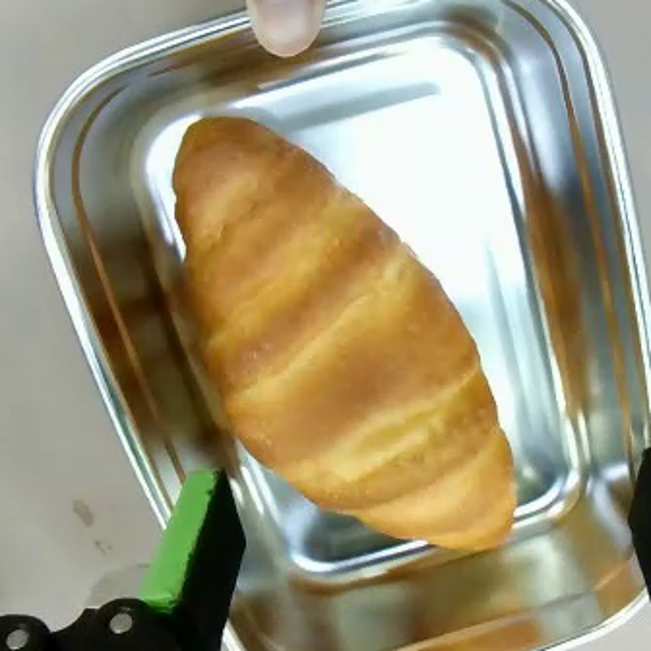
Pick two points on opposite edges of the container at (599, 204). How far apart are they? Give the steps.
Actual size ≈ 13.0 cm
Opposite edges: (111, 418), (643, 261)
Size in pixels = √((643 − 111)² + (418 − 261)²) = 555 px
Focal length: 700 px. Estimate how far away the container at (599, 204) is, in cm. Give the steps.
Depth = focal length × actual size / size in pixels = 700 × 13.0 / 555 = 16.4 cm
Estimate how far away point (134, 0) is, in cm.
17.9
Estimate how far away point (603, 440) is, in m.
0.21
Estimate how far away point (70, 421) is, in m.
0.21
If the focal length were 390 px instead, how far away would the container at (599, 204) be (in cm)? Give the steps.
Depth = focal length × actual size / size in pixels = 390 × 13.0 / 555 = 9.1 cm
